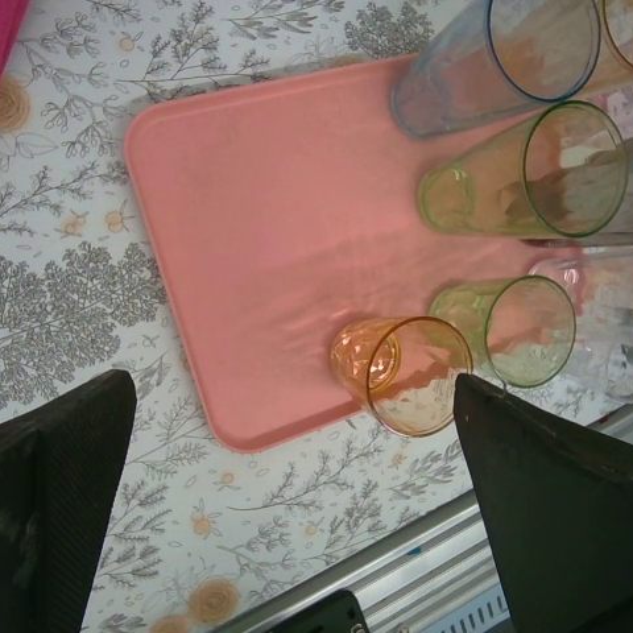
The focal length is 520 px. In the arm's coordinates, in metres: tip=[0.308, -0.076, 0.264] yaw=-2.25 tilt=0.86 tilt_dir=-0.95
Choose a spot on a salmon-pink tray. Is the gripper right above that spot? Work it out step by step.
Salmon-pink tray: pixel (276, 185)
Where the gripper would land: (197, 326)
Error right in the image ≈ 0.062 m
Error up in the image ≈ 0.109 m
Image right, in the arm's axes = (cos(yaw), sin(yaw)) = (cos(-2.25), sin(-2.25)) = (-0.628, -0.778)
Image up, in the arm's axes = (-sin(yaw), cos(yaw)) = (0.778, -0.628)
Move = error right · image right + error up · image up = 0.062 · (-0.628, -0.778) + 0.109 · (0.778, -0.628) = (0.046, -0.117) m
New position = tip + move = (0.308, -0.076) + (0.046, -0.117) = (0.354, -0.193) m
Length of the move = √(0.046² + (-0.117)²) = 0.126 m
Lined up (within 0.02 m)? 0.126 ≥ 0.02, so no
